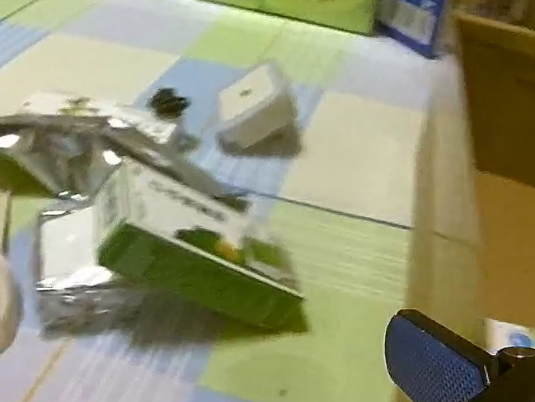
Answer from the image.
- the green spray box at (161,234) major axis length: 0.122 m
